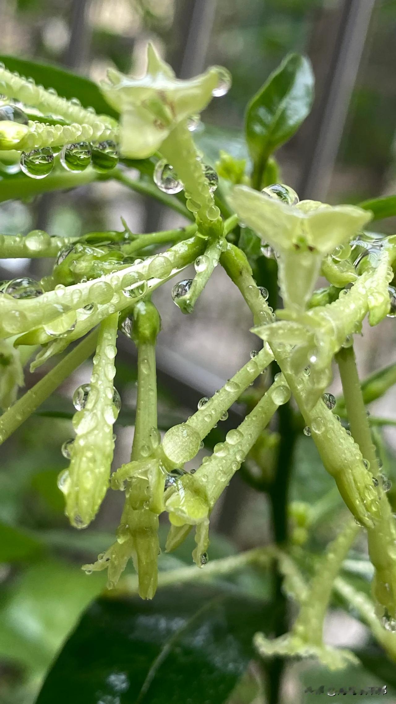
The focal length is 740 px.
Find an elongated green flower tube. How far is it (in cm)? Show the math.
Location: (145, 479)
Endpoints: (140, 595), (149, 301)
Apparent size = √((149 - 140)² + (595 - 301)²) = 294 px
Real size ≈ 2.2 cm
Distance from the camera = focal length × real size / apparent size = 740 × 2.2 / 294 = 5.5 cm
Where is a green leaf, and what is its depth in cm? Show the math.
Location: (278, 110)
Endpoints: (255, 186), (304, 56)
Apparent size = √((304 - 255)² + (186 - 56)²) = 139 px
Real size ≈ 1.6 cm
Distance from the camera = focal length × real size / apparent size = 740 × 1.6 / 139 = 8.5 cm
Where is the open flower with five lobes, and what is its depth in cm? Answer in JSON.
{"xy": [297, 236], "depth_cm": 4.7}
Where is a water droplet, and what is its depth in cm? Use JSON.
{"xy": [181, 443], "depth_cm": 5.4}
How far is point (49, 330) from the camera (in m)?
0.055
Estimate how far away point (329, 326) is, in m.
0.048
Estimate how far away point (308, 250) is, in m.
0.046
